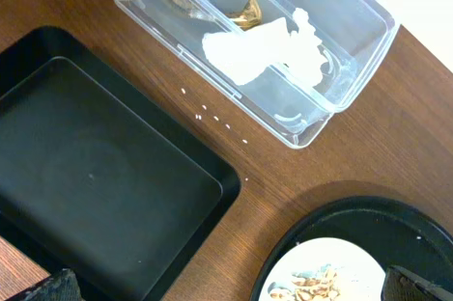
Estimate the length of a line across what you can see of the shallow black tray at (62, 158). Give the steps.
Real span ≈ 19.5 cm
Edges: (11, 244), (131, 86)
Span in the image = √((131 - 11)² + (244 - 86)²) = 198 px
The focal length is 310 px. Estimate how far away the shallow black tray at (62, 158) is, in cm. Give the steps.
Distance from the camera = focal length × real span / span in the image = 310 × 19.5 / 198 = 30.5 cm
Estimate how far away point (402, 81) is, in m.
0.506
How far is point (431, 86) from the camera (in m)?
0.523
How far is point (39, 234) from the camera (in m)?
0.306
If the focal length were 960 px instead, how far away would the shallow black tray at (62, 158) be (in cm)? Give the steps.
Distance from the camera = focal length × real span / span in the image = 960 × 19.5 / 198 = 94.5 cm
